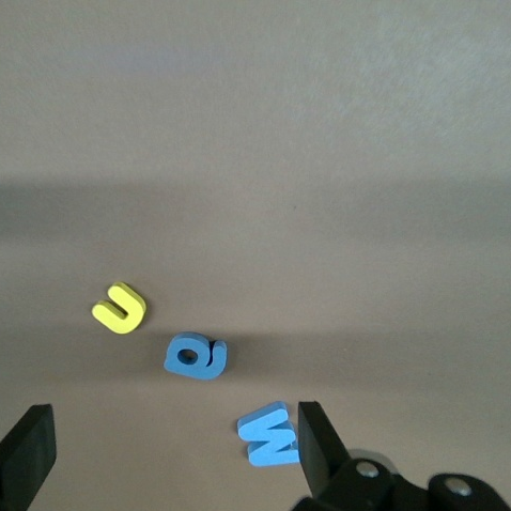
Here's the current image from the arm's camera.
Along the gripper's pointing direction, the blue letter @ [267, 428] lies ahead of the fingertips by 7.1 centimetres.
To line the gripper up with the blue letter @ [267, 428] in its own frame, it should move 4.8 centimetres to the right and 4.8 centimetres down.
